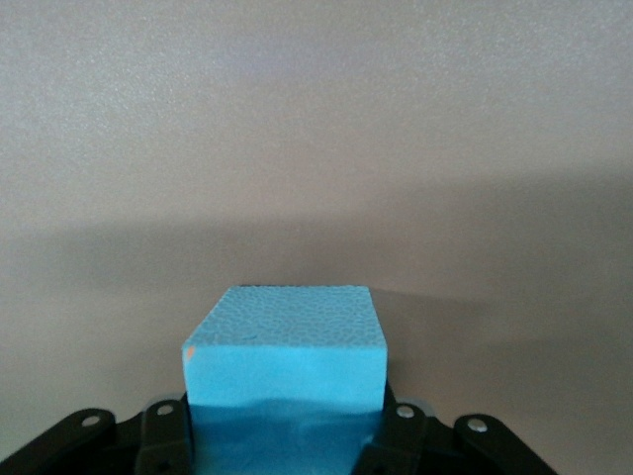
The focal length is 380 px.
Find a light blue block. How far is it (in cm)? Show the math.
Pixel: (284, 361)
Edge pixels: (185, 380), (385, 380)
Apparent size = 385 − 185 = 200 px
Actual size ≈ 5.7 cm
Depth = focal length × actual size ÷ apparent size = 380 × 5.7 ÷ 200 = 10.8 cm
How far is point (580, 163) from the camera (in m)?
0.137
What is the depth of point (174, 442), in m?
0.091
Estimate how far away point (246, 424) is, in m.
0.111
